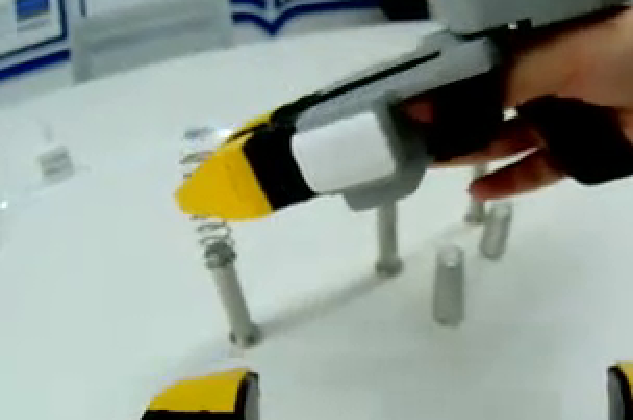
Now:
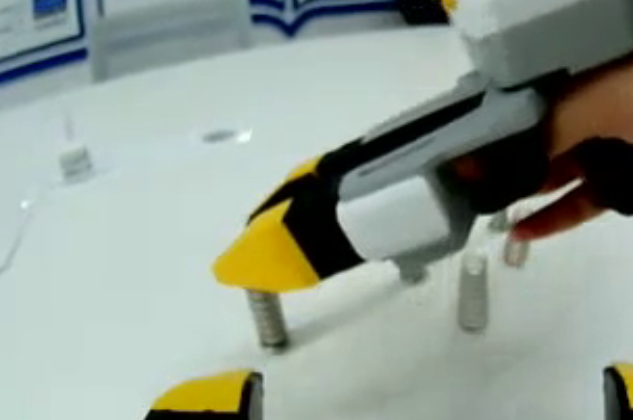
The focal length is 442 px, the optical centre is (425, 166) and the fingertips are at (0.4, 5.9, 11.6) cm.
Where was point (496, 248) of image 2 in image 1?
[473, 241]
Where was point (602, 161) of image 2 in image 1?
[561, 125]
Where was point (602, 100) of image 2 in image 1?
[561, 55]
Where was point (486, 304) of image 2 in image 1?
[463, 296]
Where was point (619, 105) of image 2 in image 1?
[578, 61]
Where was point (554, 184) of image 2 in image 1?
[512, 145]
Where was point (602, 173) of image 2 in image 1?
[561, 138]
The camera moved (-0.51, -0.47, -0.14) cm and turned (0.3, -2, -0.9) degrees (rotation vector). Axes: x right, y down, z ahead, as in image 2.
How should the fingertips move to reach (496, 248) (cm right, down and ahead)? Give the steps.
In image 1: (473, 241)
Lens distortion: small
Without the rotation = (473, 241) rotated by (-0.3, 2, 0.9) degrees = (488, 245)
Shift in x = 488 - 496 = -8 px, too small to triangulate
Depth: about 29.1 cm
Right of the camera: about 4.8 cm
Down from the camera: about 5.5 cm
From the fingertips = (right, down, depth) - fingertips = (4.8, 5.5, 29.1) - (0.4, 5.9, 11.6) = (4.4, -0.4, 17.5) cm
Would closing now pinch that exact spot? no
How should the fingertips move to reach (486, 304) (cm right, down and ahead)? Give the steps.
In image 1: (463, 296)
Lens distortion: small
Without the rotation = (463, 296) rotated by (-0.3, 2, 0.9) degrees = (477, 300)
Shift in x = 477 - 486 = -9 px, too small to triangulate
Depth: about 23.3 cm
Right of the camera: about 3.4 cm
Down from the camera: about 7.6 cm
From the fingertips = (right, down, depth) - fingertips = (3.4, 7.6, 23.3) - (0.4, 5.9, 11.6) = (3.0, 1.7, 11.7) cm
Would closing now pinch that exact spot? no
